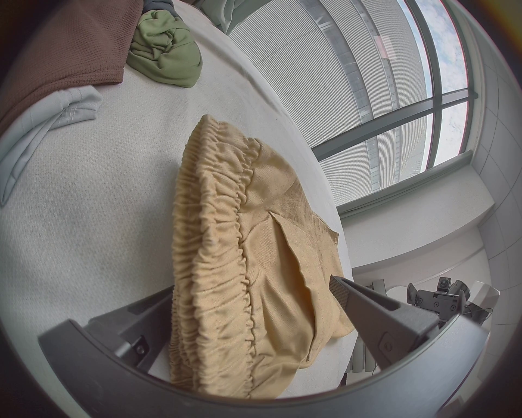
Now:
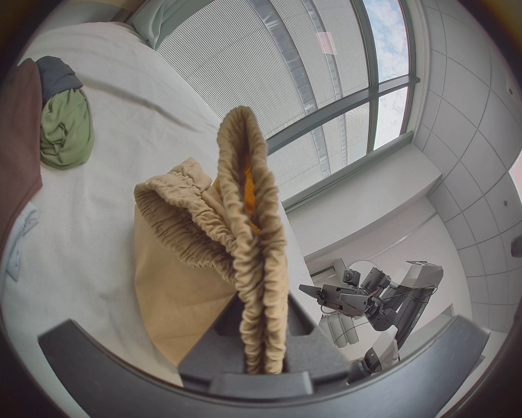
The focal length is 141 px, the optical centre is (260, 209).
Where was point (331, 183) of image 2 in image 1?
[388, 195]
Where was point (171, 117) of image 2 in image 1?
[259, 92]
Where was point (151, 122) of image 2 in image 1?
[246, 88]
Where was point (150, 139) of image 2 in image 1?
[250, 102]
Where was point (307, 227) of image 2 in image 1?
[355, 238]
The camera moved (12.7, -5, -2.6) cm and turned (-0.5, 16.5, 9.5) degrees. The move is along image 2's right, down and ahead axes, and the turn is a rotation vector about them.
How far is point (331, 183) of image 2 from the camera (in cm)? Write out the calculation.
Same point in image 1: (388, 195)
Lens distortion: too large to triangulate
Estimated depth ≈ 190.6 cm
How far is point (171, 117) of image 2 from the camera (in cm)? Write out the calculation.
Same point in image 1: (259, 92)
Lens distortion: too large to triangulate
Estimated depth ≈ 35.5 cm
